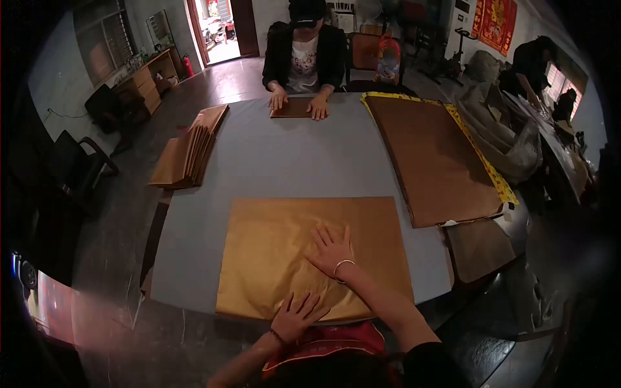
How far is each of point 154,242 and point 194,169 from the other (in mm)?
293

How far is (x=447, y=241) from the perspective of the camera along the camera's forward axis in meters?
0.50

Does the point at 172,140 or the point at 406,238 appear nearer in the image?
the point at 406,238

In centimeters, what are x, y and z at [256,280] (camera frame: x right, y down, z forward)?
(-13.8, 21.8, 46.3)

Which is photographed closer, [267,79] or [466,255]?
[466,255]

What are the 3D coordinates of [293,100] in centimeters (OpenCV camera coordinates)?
(-7.6, -43.2, 84.0)

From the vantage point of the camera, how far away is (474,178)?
0.61 m

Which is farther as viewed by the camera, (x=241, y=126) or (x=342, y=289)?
(x=241, y=126)

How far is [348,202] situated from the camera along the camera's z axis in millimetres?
586

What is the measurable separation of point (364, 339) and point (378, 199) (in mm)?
429

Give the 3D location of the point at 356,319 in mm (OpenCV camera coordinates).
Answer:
(115, 308, 412)

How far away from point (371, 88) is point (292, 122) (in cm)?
75.2

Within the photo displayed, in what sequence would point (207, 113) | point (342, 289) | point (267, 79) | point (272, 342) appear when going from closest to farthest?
point (272, 342) < point (342, 289) < point (207, 113) < point (267, 79)

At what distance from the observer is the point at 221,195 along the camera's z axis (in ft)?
1.96

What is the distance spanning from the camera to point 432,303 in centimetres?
78.5

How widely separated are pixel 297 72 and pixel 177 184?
801 mm

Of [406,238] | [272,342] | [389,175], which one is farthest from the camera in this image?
[389,175]

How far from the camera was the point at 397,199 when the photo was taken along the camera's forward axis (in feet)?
1.92

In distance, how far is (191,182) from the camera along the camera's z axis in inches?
22.51

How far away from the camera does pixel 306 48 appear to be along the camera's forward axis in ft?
2.63

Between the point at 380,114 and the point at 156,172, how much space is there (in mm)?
992

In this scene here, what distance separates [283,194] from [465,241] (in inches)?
24.44

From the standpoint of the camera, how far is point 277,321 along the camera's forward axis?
1.308ft
